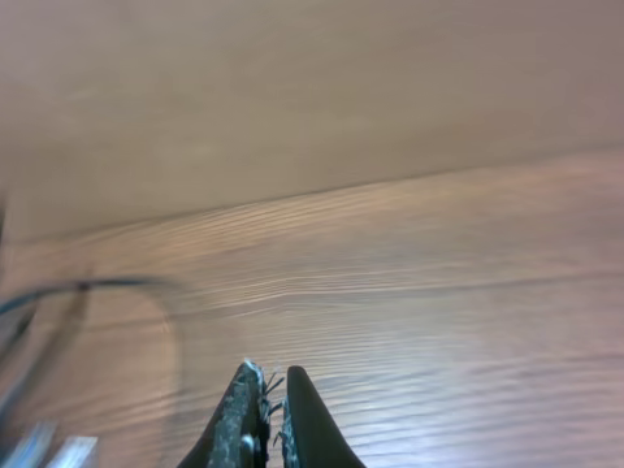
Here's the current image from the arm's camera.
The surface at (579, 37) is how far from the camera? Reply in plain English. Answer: In camera coordinates, the surface at (579, 37) has a depth of 43.2 cm.
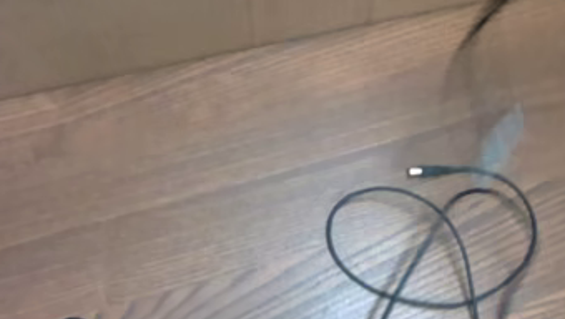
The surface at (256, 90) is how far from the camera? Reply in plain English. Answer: In camera coordinates, the surface at (256, 90) has a depth of 63.6 cm.
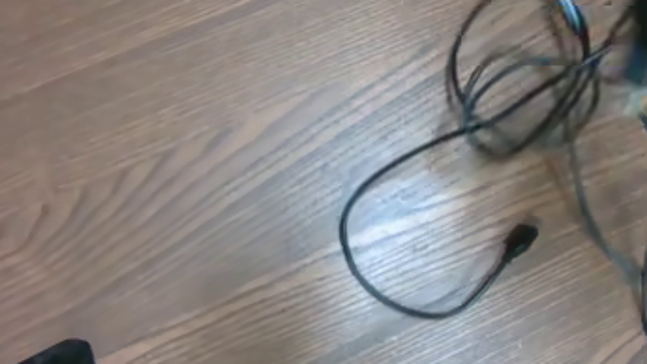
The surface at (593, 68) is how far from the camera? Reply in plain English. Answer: In camera coordinates, the surface at (593, 68) has a depth of 50.1 cm.
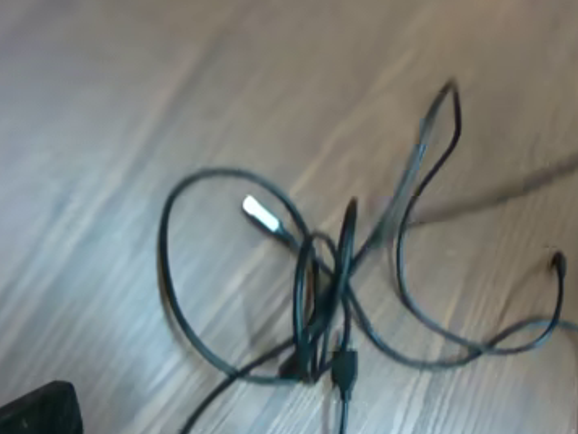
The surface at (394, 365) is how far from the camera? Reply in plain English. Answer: In camera coordinates, the surface at (394, 365) has a depth of 40.4 cm.
